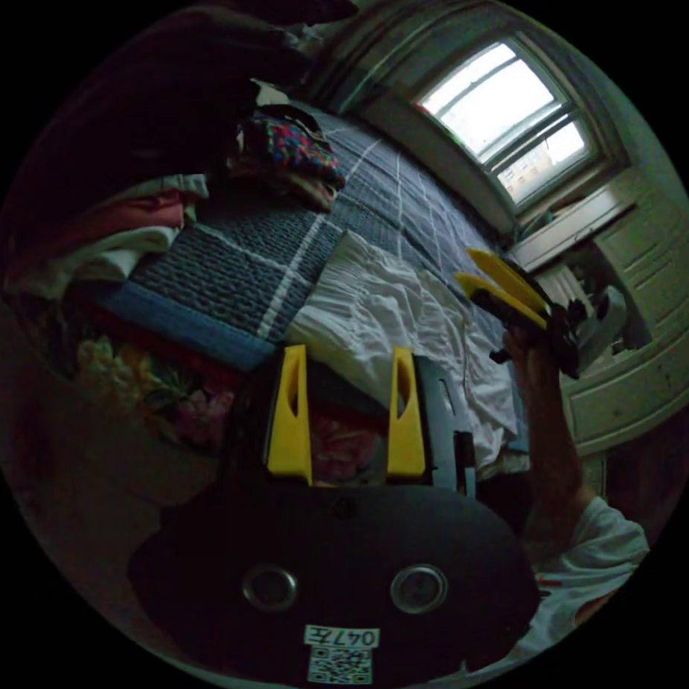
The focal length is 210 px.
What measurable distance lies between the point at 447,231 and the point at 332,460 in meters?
1.24

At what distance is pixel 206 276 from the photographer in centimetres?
22.4

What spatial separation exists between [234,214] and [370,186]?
1.866ft

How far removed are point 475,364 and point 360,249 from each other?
0.46 m

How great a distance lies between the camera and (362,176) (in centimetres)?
64.6

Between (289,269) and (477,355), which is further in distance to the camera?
(477,355)

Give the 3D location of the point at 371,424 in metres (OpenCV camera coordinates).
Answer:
(0.038, 0.112, 0.284)

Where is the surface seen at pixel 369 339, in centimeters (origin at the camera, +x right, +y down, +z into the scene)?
(3.3, -0.7, 28.0)

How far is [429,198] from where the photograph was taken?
1.11m

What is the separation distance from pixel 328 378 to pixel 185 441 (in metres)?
0.19

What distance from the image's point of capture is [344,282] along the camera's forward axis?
0.31 m

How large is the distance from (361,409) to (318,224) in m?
0.36

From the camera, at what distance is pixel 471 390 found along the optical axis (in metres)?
0.46

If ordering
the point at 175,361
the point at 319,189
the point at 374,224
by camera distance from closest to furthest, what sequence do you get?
the point at 175,361
the point at 319,189
the point at 374,224

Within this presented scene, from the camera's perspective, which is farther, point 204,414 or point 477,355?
point 477,355

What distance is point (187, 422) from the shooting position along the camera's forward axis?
18.1 centimetres

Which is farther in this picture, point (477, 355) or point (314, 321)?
point (477, 355)

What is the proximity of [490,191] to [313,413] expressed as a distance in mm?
2916

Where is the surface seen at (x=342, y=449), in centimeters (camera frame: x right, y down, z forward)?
(-0.3, 13.9, 26.1)

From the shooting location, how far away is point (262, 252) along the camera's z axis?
28.5cm

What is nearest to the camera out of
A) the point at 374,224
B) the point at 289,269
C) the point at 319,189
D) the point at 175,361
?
the point at 175,361

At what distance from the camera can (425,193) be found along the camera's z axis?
1.13m

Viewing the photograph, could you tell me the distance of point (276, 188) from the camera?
1.070ft
